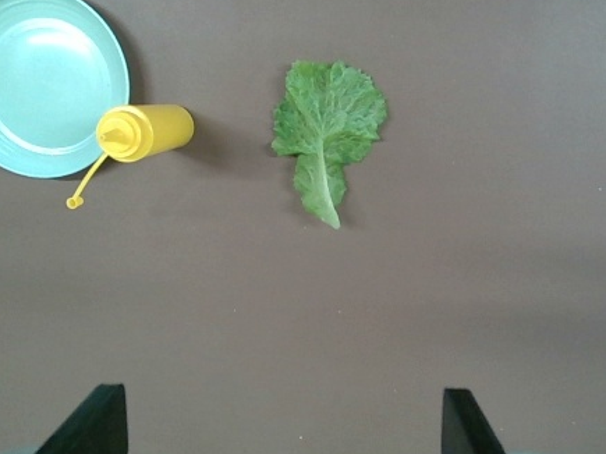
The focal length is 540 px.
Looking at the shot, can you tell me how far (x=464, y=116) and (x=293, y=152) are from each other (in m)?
0.186

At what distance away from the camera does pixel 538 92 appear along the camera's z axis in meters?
0.547

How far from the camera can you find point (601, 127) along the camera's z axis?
550 mm

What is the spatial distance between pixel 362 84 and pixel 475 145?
137 mm

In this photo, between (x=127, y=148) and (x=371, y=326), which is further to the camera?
(x=371, y=326)

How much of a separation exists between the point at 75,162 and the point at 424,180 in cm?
37.6

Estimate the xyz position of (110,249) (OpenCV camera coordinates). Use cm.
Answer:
(-22.0, 2.6, 62.9)

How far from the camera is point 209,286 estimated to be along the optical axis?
0.629m

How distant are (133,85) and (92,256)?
0.665 ft

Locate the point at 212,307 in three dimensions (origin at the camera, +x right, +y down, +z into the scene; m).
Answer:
(-0.105, 0.092, 0.635)

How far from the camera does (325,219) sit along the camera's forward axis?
56.7 cm

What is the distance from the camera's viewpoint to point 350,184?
0.588 metres

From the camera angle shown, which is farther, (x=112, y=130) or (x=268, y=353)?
(x=268, y=353)

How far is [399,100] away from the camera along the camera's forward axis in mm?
563

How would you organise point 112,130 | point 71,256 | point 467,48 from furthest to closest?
point 71,256
point 467,48
point 112,130

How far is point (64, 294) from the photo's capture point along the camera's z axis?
64.7cm

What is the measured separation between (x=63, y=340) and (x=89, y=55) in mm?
336

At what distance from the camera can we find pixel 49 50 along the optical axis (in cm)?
57.2

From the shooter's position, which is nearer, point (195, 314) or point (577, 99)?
point (577, 99)

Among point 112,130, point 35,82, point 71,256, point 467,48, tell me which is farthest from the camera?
point 71,256

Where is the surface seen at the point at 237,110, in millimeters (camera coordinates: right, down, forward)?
(-70, -126, 579)

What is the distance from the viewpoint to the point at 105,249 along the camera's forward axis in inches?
24.78

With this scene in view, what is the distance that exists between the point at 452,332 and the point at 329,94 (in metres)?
0.303
